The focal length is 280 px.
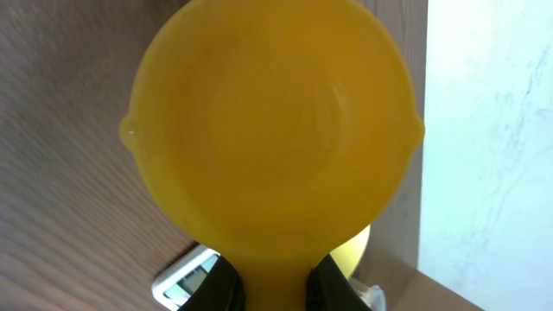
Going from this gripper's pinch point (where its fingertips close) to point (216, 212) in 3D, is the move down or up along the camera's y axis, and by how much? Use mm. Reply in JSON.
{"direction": "up", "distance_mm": 20}

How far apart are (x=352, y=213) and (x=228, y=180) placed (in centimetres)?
3.1

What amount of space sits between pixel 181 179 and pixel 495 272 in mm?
859

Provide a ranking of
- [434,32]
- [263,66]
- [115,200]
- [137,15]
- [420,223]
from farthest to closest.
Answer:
[420,223] → [434,32] → [115,200] → [137,15] → [263,66]

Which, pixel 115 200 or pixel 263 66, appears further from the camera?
pixel 115 200

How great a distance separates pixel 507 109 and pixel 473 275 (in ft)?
1.81

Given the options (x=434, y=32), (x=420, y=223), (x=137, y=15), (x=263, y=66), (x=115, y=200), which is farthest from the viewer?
(x=420, y=223)

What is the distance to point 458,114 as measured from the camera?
0.46m

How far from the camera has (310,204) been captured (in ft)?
0.22

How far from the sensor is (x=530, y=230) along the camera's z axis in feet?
1.68

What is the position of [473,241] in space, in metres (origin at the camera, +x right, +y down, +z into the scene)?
(0.456, 0.199, 0.649)

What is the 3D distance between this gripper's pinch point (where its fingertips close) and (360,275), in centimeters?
58.7

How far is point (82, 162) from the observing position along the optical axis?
0.18 m

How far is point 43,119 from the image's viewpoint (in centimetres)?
15.7

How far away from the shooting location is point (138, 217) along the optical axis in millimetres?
217

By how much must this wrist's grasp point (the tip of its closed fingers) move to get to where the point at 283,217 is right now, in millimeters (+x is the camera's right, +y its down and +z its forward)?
(2, -19, -28)

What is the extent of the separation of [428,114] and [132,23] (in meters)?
0.49

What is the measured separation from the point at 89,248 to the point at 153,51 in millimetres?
197

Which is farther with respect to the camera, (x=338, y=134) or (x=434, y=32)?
(x=434, y=32)

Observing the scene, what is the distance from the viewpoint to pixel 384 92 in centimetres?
6.6

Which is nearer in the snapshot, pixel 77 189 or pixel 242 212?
pixel 242 212

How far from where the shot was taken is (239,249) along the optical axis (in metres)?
0.07

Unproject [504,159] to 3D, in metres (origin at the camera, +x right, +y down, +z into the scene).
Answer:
(0.371, 0.005, 0.456)

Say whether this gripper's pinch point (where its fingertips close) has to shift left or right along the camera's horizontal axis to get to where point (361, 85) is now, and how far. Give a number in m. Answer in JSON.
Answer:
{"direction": "right", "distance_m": 0.020}

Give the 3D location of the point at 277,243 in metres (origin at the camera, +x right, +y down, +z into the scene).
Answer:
(0.000, 0.021, 0.068)

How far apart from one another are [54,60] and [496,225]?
730 millimetres

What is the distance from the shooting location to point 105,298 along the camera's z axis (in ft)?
0.73
